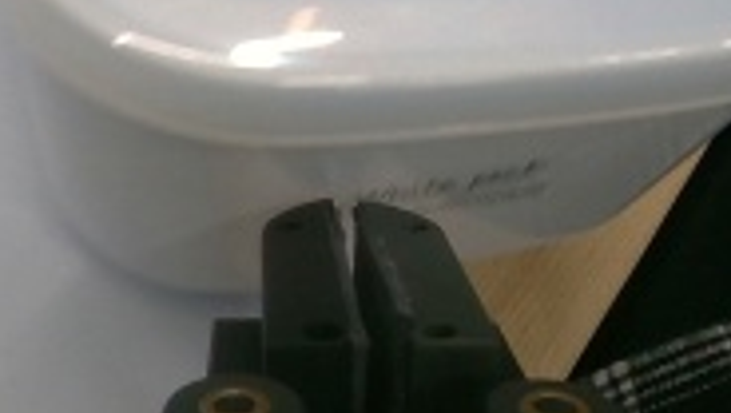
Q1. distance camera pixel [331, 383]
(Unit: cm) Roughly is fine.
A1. 8 cm

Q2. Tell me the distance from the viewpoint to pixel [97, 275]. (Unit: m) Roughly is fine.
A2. 0.13 m

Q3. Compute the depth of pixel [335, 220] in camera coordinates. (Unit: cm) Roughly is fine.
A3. 10 cm

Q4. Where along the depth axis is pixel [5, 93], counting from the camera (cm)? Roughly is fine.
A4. 15 cm

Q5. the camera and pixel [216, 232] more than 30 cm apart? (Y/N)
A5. N

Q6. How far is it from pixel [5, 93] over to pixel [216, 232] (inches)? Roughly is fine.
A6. 2 in

